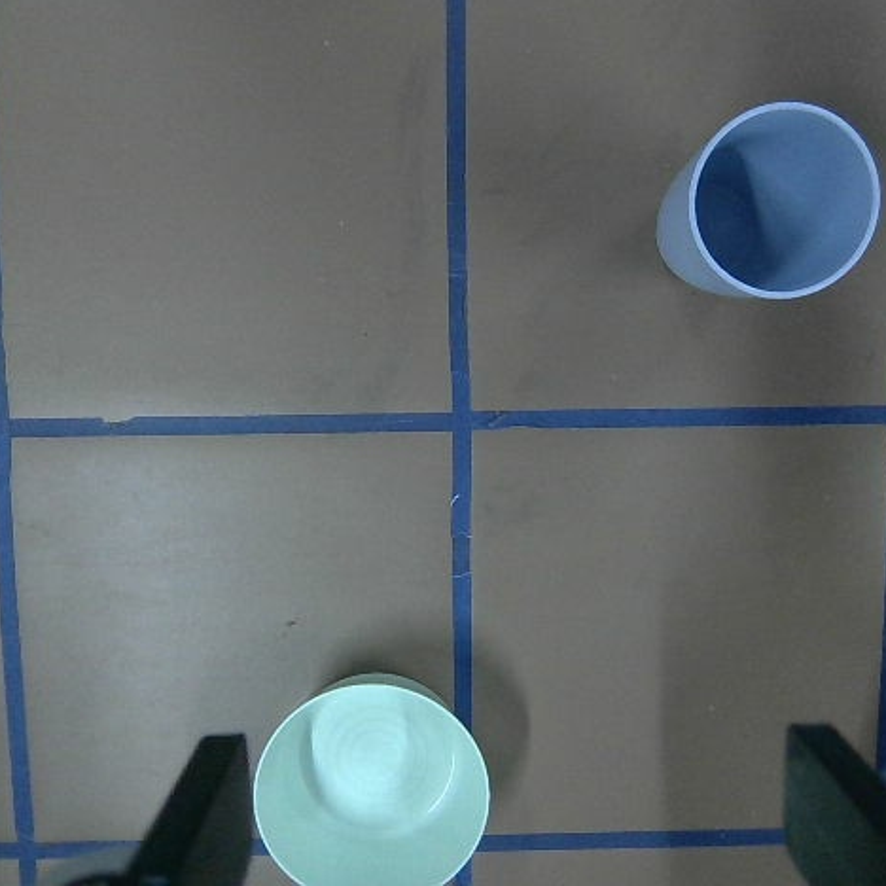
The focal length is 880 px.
hmm, the blue cup located at (769, 214)... left of my hand or right?
Right!
My camera shows the blue cup located at (769, 214); should I move up or down in this frame to point straight at it?
That's a move up.
the depth at the blue cup located at (769, 214)?
About 0.439 metres.
